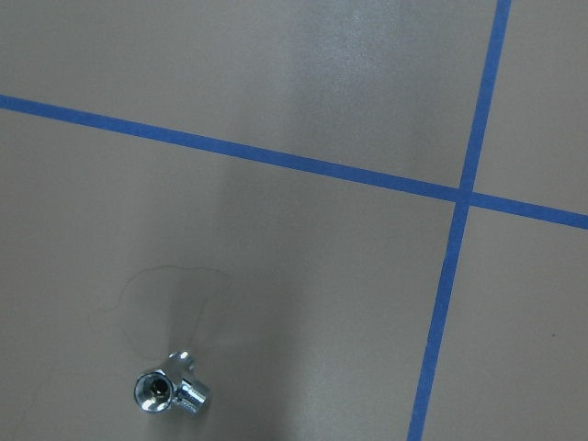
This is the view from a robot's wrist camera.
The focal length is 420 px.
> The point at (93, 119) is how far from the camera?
32cm
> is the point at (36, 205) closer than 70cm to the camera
Yes
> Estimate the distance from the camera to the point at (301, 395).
31cm
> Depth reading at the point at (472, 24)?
32cm
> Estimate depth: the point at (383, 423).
31cm
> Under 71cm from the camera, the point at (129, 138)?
Yes
